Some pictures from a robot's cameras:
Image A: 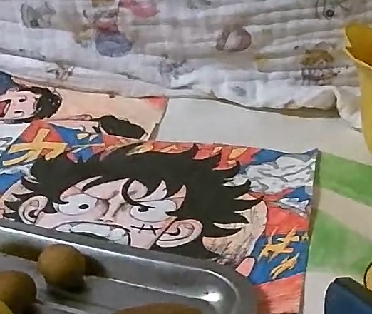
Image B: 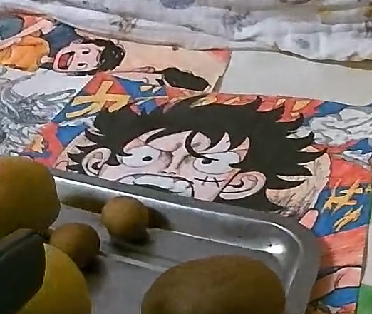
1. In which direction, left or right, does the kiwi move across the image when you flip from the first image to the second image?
Right.
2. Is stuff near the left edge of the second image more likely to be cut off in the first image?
Yes.
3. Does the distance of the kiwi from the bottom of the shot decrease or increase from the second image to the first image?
Decrease.
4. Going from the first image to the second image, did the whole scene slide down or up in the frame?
Up.
